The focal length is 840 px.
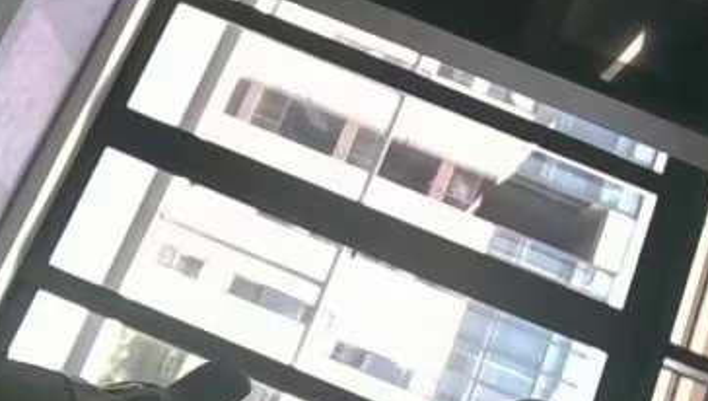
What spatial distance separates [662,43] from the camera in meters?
0.399

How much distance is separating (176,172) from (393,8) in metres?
2.007

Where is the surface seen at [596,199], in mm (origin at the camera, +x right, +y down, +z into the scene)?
(662, -2, 2302)

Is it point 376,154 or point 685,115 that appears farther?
point 376,154

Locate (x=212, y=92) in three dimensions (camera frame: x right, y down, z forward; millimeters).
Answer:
(-402, -306, 2389)

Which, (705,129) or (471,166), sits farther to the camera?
(471,166)

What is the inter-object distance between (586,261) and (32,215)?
1.441 metres

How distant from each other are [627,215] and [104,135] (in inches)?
57.13

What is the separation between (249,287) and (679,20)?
76.76 inches

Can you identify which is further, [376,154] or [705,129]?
[376,154]

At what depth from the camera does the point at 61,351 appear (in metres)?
2.203

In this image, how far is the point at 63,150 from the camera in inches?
81.46

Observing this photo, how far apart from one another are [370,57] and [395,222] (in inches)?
19.57

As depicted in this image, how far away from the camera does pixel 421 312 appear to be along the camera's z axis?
225.6 cm

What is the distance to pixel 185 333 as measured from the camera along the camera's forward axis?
7.328 ft

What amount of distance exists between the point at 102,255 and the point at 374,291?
0.746 metres

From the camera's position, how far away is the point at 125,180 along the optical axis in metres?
2.305

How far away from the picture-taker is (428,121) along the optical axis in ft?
7.849

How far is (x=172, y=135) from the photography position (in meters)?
2.375

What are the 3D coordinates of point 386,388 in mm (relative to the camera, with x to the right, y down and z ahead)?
(84, 498, 2211)

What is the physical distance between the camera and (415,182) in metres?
2.346
